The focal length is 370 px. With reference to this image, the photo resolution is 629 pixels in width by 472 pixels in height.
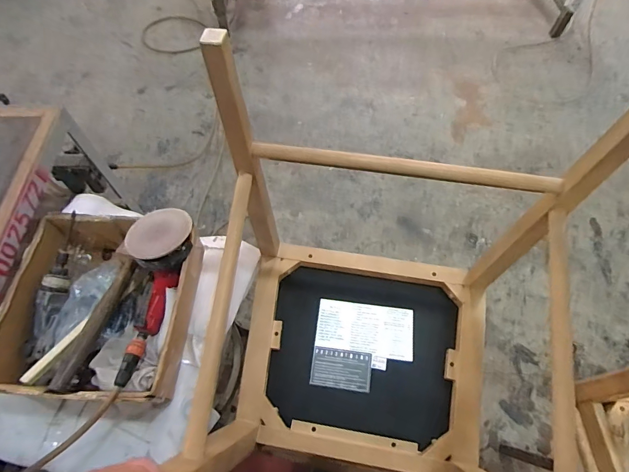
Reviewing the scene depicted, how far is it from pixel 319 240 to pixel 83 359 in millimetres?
1097

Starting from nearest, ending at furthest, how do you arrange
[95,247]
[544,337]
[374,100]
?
1. [95,247]
2. [544,337]
3. [374,100]

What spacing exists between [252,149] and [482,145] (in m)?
1.652

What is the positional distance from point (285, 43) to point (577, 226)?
186.1cm

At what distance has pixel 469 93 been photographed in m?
2.056

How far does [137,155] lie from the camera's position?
1805 millimetres

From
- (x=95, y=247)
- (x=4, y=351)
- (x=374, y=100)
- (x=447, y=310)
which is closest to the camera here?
(x=4, y=351)

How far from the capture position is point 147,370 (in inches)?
23.48

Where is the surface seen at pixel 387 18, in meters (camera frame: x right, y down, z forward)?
(0.471, -1.414, 2.406)

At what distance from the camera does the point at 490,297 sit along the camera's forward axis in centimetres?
150.2

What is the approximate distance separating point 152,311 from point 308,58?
6.577 ft

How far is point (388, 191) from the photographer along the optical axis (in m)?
1.739

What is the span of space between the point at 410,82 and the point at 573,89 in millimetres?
895

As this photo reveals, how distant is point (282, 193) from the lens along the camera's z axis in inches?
68.42

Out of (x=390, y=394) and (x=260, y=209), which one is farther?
(x=390, y=394)

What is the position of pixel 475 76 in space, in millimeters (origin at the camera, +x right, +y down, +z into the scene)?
(928, -924, 2146)

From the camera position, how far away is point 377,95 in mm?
2064

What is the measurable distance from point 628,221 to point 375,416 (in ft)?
5.396

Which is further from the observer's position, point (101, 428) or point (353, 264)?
point (353, 264)

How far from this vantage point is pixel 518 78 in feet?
6.895

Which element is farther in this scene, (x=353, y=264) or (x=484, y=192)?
(x=484, y=192)

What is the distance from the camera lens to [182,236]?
0.655 meters

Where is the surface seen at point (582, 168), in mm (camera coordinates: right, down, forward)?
(359, -91, 499)
